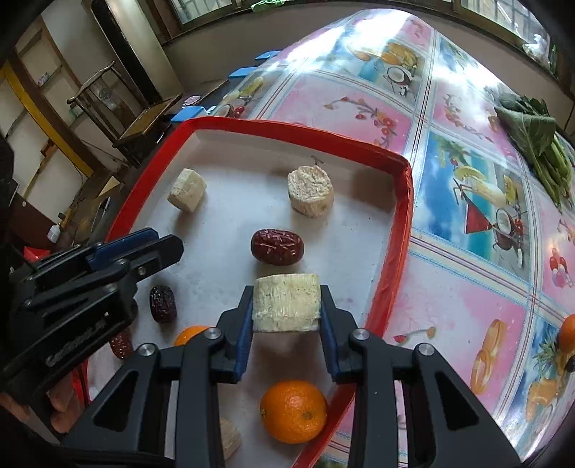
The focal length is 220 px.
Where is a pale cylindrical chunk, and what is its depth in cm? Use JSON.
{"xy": [286, 310], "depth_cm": 9.4}
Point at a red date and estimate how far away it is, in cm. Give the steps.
Pixel: (277, 247)
Endpoints: (250, 245), (304, 249)
Apparent span = sqrt((304 - 250)^2 + (249 - 245)^2) = 54 px
Actual span: about 3.2 cm
Depth = focal length * actual span / apparent span = 220 * 3.2 / 54 = 13.0 cm
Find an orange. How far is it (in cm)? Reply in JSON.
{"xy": [293, 410], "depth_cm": 7.6}
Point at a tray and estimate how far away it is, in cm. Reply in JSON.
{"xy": [403, 202], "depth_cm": 12.3}
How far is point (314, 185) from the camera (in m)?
0.134
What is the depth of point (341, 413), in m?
0.076
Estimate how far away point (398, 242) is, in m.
0.113
